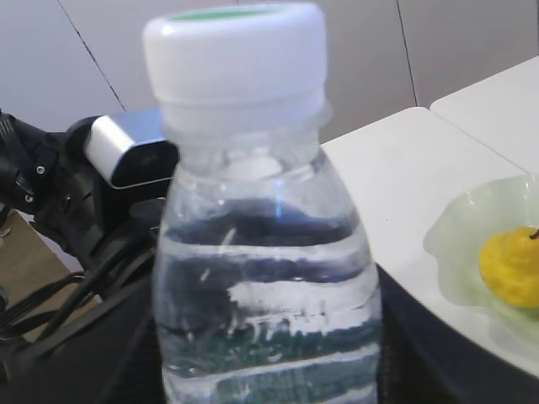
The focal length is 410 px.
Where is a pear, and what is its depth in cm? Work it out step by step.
Position in the image: (513, 265)
Edge pixels: (508, 231), (508, 305)
Apparent size = 305 − 231 = 74 px
Physical size ≈ 7.1 cm
Distance from the camera = focal length × physical size ÷ apparent size = 410 × 7.1 ÷ 74 = 39.3 cm
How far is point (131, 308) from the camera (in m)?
0.09
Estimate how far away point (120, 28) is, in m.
1.00
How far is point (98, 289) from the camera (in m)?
0.25
